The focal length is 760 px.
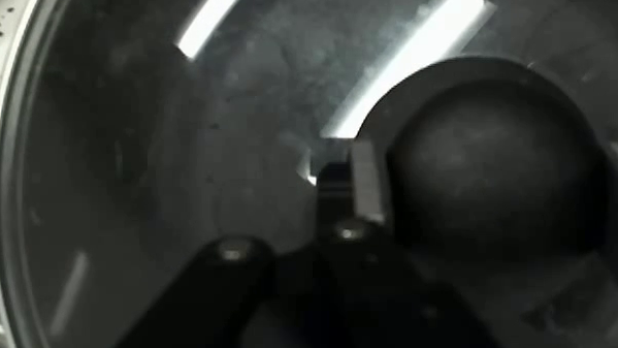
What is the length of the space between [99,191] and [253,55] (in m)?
0.056

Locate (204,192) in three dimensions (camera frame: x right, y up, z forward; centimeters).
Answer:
(-2.9, -0.5, 21.5)

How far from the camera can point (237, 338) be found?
4.24 inches

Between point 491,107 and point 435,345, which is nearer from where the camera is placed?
point 435,345

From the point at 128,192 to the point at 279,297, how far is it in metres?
0.106

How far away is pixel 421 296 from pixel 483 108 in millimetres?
68

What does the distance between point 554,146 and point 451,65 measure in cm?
2.9

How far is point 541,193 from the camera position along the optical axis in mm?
156

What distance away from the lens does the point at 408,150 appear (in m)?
0.161

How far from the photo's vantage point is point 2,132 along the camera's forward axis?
20.2 centimetres

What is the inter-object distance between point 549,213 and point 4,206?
0.452 ft

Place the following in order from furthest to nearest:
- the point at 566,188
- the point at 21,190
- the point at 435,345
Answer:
the point at 21,190 → the point at 566,188 → the point at 435,345

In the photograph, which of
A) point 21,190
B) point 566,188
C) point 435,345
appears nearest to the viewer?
point 435,345

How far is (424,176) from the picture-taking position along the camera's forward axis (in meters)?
0.159

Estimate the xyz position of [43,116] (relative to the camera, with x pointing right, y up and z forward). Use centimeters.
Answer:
(-7.0, 1.6, 20.4)

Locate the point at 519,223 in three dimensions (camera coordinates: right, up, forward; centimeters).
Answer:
(4.4, -1.0, 15.6)

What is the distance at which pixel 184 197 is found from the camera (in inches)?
8.48

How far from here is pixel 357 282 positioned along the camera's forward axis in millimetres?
112

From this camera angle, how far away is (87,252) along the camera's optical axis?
0.211m

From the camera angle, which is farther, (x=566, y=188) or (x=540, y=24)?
(x=540, y=24)

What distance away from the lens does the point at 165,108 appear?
0.696ft

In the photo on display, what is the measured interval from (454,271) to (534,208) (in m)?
0.021
